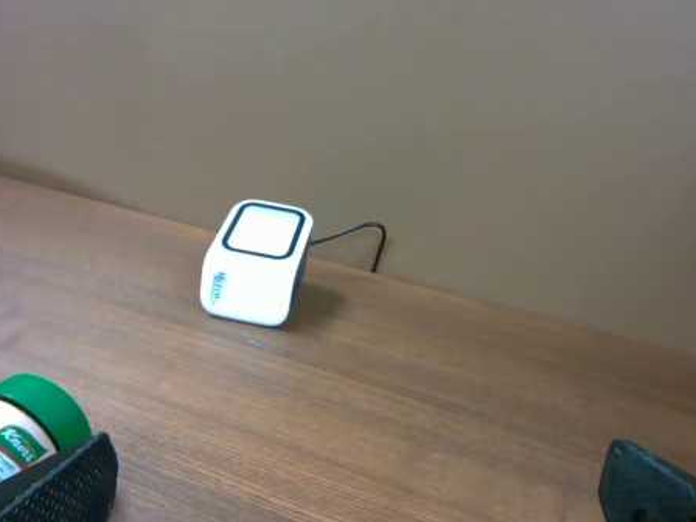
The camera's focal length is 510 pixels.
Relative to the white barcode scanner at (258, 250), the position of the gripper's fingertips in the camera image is lower.
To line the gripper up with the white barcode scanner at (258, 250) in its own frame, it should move 0.101 metres to the left and 0.110 metres down.
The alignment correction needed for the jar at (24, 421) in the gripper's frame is 0.174 metres to the left and 0.103 metres down.
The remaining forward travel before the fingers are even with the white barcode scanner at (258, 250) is 0.390 metres.
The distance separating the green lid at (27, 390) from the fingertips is 0.256 metres.
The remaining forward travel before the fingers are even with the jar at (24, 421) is 0.131 metres.
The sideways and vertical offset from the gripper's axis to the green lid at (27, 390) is 0.182 metres to the left and 0.098 metres down.
